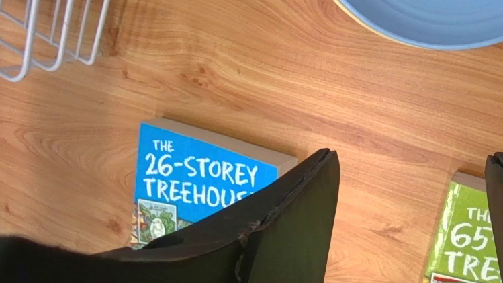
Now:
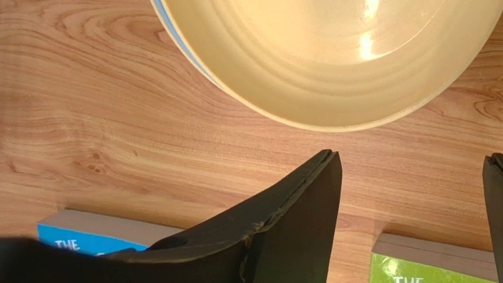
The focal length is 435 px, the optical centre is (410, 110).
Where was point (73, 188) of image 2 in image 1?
[174, 98]
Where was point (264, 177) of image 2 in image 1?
[354, 106]
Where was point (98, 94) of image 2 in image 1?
[218, 13]
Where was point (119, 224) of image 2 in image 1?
[210, 134]
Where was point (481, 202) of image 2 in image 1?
out of view
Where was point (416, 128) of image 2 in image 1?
out of view
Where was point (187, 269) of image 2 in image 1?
on the gripper
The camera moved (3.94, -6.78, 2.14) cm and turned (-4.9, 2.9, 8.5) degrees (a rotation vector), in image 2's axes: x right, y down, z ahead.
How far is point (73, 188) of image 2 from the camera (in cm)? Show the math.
In image 1: (174, 98)
Lens distortion: small
Without the rotation = (174, 98) rotated by (4.9, -2.9, -8.5) degrees = (142, 98)
Parallax in y = 98 - 188 = -90 px
Pixels from centre = 98 - 110 = -12 px
Depth = (focal length * move down - pixels from centre * move ahead) / parallax = (435 * (-6.78) - (-12) * 2.14) / (-90) = (-2949.3 - (-25.68)) / (-90) = -2923.62 / (-90) = 32.5 cm
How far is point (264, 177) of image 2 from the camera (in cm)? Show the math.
In image 1: (354, 106)
Lens distortion: small
Without the rotation = (354, 106) rotated by (4.9, -2.9, -8.5) degrees = (329, 79)
Parallax in y = 79 - 177 = -98 px
Pixels from centre = 79 - 110 = -31 px
Depth = (focal length * move down - pixels from centre * move ahead) / parallax = (435 * (-6.78) - (-31) * 2.14) / (-98) = (-2949.3 - (-66.34)) / (-98) = -2882.96 / (-98) = 29.4 cm
